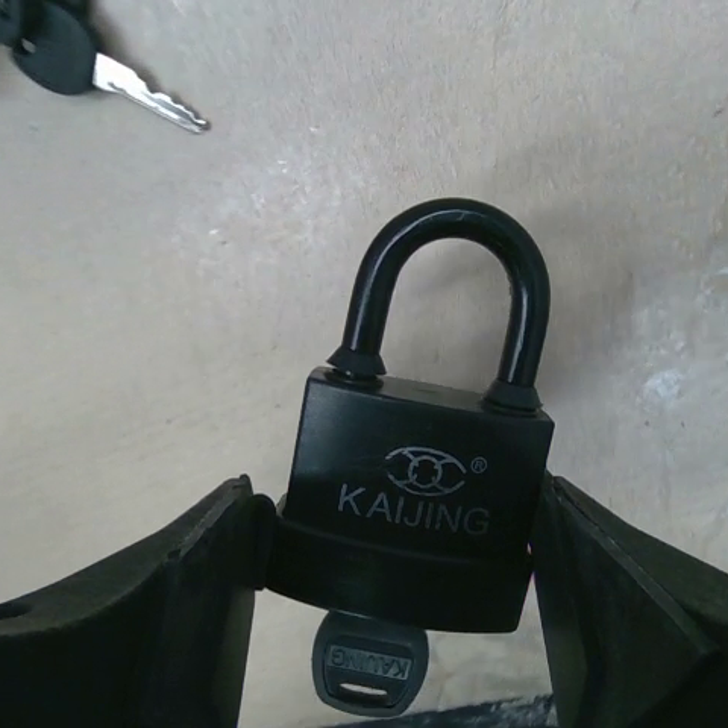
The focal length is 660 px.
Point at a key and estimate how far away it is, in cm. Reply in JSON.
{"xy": [58, 56], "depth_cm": 17.2}
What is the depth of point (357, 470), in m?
0.13
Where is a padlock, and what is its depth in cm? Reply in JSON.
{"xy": [420, 455], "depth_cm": 12.7}
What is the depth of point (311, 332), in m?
0.20
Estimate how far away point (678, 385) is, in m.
0.18
